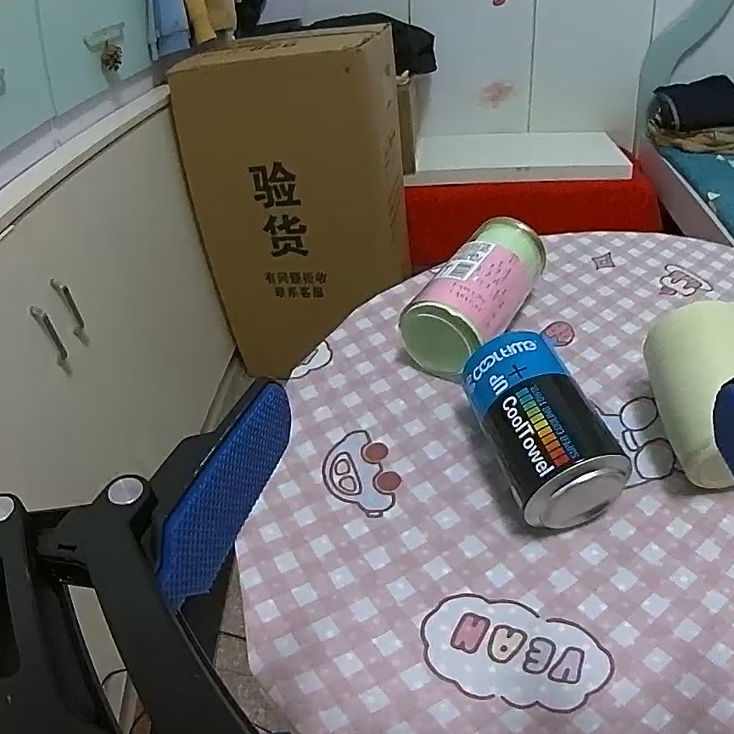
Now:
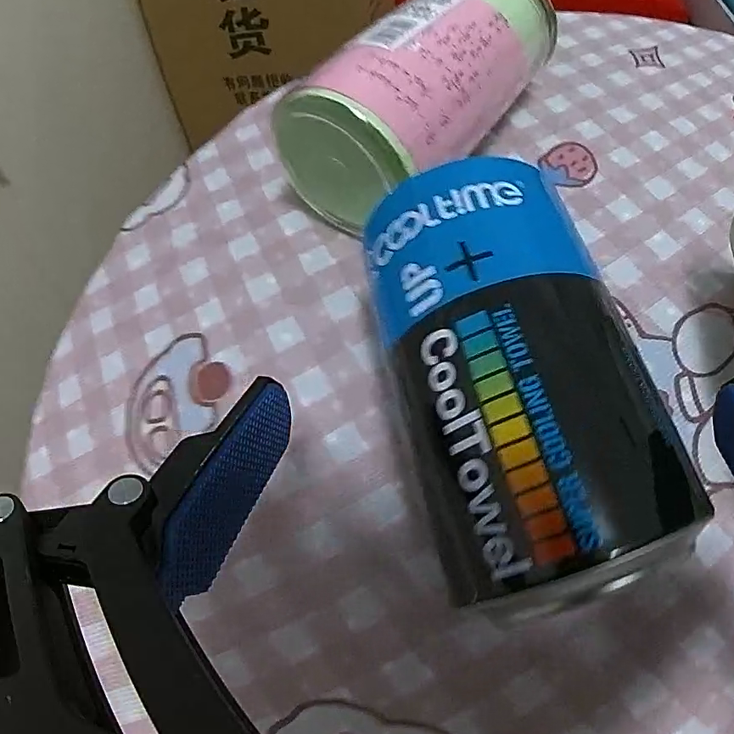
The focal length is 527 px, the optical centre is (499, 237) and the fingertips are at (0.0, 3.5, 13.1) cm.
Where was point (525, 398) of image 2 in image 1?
[545, 413]
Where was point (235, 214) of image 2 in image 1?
[369, 369]
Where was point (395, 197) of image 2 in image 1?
[477, 353]
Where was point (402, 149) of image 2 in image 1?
[476, 331]
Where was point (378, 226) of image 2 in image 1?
[473, 365]
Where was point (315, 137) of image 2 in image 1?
[431, 327]
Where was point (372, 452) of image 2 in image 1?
[471, 475]
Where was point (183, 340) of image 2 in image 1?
[353, 434]
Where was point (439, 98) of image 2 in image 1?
[489, 305]
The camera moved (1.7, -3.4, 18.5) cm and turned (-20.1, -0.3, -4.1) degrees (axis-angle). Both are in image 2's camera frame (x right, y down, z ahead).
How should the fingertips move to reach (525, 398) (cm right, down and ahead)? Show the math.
Same point in image 1: (545, 413)
Lens distortion: too large to triangulate
Estimated depth ~ 10.1 cm
Right of the camera = (x - centre x) * depth / focal length = (525 - 499) * 10.1 / 527 = 0.5 cm
Down from the camera = (y - centre y) * depth / focal length = (398 - 237) * 10.1 / 527 = 3.1 cm
From the fingertips = (right, down, depth) - fingertips = (0.5, 3.1, 10.1) - (0.0, 3.5, 13.1) = (0.5, -0.4, -3.0) cm
Between the fingers? maybe
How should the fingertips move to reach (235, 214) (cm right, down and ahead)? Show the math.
Same point in image 1: (369, 369)
Lens distortion: too large to triangulate
Estimated depth ~ 21.2 cm
Right of the camera ~ -11.7 cm
Down from the camera ~ -1.0 cm
From the fingertips = (right, down, depth) - fingertips = (-11.7, -1.0, 21.2) - (0.0, 3.5, 13.1) = (-11.7, -4.5, 8.1) cm
Between the fingers? no
